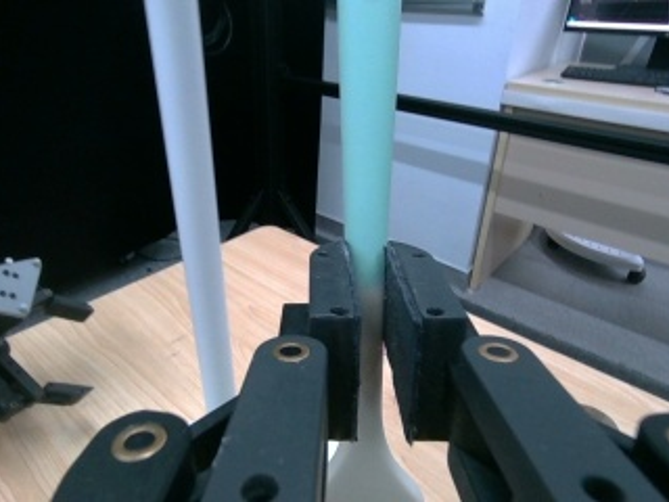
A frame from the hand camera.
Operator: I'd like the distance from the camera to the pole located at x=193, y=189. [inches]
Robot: 7.6 inches
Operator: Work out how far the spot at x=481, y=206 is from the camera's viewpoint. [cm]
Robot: 149.1 centimetres
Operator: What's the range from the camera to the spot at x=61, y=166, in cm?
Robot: 138.9 centimetres
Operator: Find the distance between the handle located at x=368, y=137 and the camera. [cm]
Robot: 8.6 centimetres
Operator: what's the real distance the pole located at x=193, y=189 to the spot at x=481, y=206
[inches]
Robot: 55.5 inches
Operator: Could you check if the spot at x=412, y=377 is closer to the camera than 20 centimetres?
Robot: Yes
